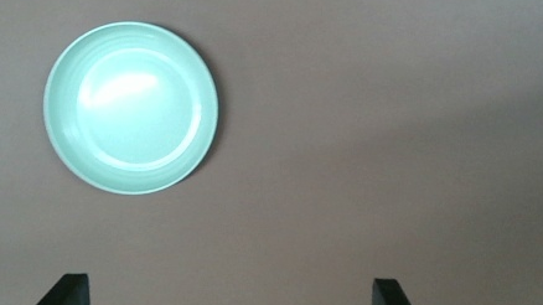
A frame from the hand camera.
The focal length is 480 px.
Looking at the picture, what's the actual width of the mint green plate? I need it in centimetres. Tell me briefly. Close to 20.0 cm.
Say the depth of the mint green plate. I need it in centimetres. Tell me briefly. The camera is 57.4 cm from the mint green plate.
